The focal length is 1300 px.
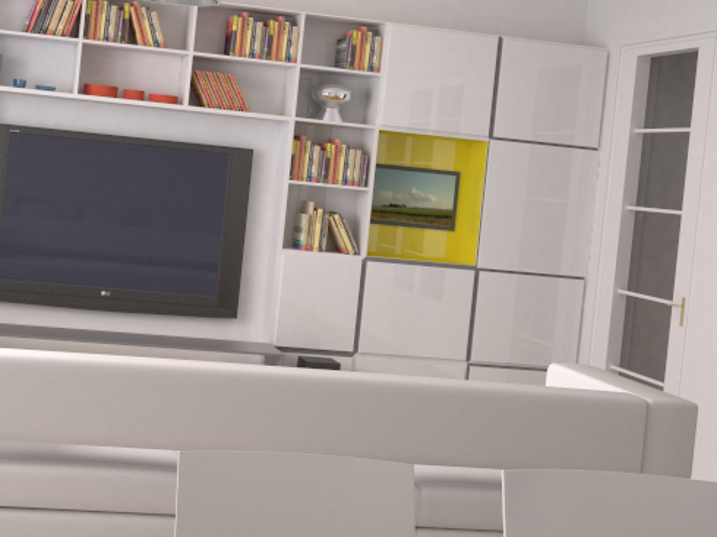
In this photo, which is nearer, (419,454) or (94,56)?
(419,454)

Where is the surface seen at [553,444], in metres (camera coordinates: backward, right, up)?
(-4.36, 0.63, -0.57)

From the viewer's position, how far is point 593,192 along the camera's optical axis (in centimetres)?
850

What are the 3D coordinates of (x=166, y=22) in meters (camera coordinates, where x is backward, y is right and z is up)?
(-7.92, -1.19, 1.53)

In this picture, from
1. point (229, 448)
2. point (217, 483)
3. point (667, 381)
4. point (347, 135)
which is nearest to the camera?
point (217, 483)

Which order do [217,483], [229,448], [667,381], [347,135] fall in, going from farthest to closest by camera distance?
1. [347,135]
2. [667,381]
3. [229,448]
4. [217,483]

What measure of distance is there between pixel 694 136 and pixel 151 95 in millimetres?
3138

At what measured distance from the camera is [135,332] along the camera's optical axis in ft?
26.4

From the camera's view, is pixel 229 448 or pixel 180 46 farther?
pixel 180 46

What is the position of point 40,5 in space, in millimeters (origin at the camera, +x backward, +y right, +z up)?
(-7478, -1882, 1560)

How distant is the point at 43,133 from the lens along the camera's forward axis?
7.70 m

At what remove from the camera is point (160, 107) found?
769cm

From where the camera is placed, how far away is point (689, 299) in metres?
7.37

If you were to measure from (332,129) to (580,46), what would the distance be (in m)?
1.66

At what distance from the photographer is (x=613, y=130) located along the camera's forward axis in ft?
27.2

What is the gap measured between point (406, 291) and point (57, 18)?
107 inches

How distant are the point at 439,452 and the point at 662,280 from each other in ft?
15.1

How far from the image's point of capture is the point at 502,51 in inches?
325

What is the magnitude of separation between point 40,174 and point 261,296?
5.24 feet

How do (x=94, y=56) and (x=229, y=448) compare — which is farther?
(x=94, y=56)

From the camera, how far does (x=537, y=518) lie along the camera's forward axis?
2.69 m

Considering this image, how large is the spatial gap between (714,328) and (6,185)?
4106mm

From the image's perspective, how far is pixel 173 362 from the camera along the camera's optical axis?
404cm
